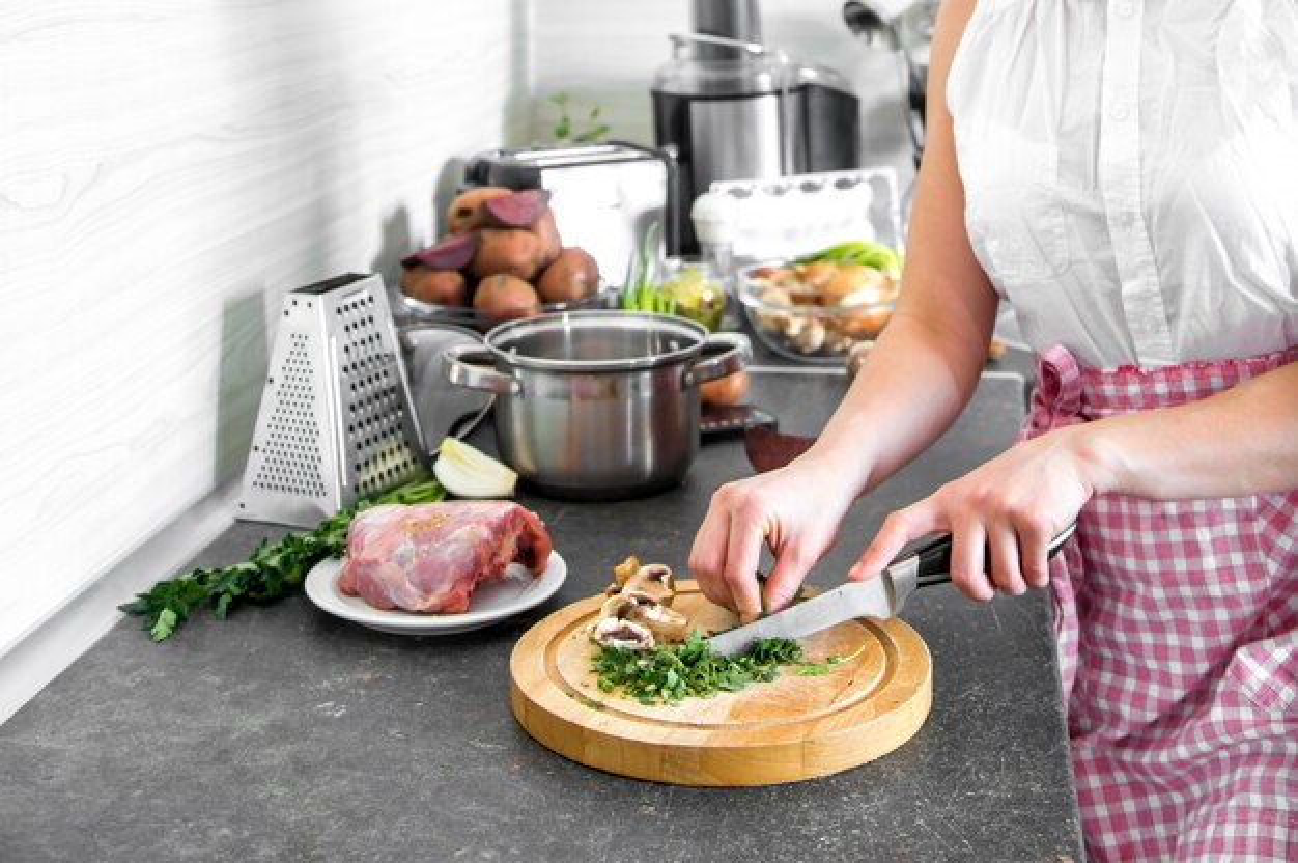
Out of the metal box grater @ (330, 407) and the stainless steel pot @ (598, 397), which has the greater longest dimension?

the stainless steel pot

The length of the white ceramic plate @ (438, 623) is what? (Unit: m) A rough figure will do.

0.2 m

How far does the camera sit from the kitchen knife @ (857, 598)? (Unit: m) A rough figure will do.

2.0 m

